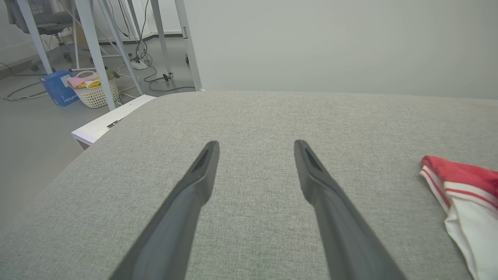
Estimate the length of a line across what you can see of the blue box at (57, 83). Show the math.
True span: about 22.7 cm
Edge pixels: (53, 72), (66, 105)
Span in the image = sqrt((66 - 53)^2 + (105 - 72)^2) = 35 px
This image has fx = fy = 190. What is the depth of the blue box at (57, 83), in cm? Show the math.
Distance from the camera = focal length * true span / span in the image = 190 * 22.7 / 35 = 123.2 cm
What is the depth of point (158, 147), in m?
0.280
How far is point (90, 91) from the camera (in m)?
1.168
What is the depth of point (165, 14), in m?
2.370
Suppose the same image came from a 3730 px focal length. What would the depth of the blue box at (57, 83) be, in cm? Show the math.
Distance from the camera = focal length * true span / span in the image = 3730 * 22.7 / 35 = 2419.2 cm
